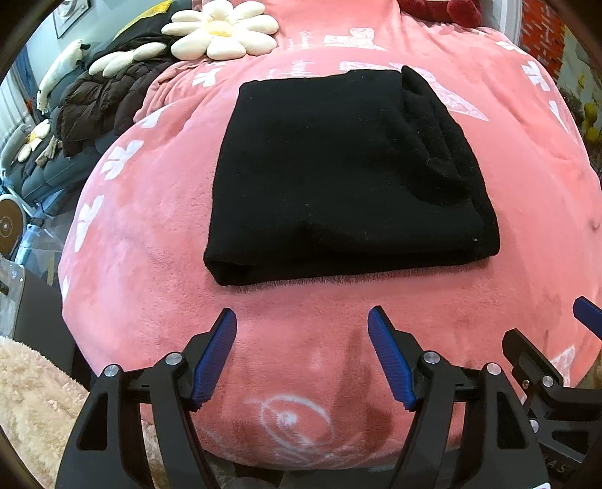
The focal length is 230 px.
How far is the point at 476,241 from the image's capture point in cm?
12.9

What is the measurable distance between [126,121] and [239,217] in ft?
2.50

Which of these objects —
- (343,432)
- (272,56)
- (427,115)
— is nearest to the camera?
(343,432)

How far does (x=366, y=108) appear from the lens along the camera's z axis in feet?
0.53

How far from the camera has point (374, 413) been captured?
0.11 meters

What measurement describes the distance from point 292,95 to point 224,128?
113 millimetres

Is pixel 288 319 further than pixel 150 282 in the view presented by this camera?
No

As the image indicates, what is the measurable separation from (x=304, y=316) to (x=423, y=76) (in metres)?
0.50

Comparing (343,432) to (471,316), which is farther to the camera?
(471,316)

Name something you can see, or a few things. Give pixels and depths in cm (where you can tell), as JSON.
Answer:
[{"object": "dark brown padded jacket", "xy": [101, 101]}, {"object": "pink plush blanket", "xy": [150, 233], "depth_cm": 19.4}, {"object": "daisy-shaped cushion", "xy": [222, 29]}, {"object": "black garment", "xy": [338, 176], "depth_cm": 15.4}]

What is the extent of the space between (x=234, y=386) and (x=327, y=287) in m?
0.09

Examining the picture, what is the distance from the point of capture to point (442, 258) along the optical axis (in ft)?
0.47

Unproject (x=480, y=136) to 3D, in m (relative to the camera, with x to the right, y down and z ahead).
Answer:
(0.224, -0.146, 0.205)

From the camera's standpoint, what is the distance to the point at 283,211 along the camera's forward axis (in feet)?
0.47

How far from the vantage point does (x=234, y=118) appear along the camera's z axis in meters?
0.20

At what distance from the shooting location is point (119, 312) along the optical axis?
0.528 feet

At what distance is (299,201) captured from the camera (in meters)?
0.15

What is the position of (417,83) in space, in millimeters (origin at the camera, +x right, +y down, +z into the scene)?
(120, -177, 178)
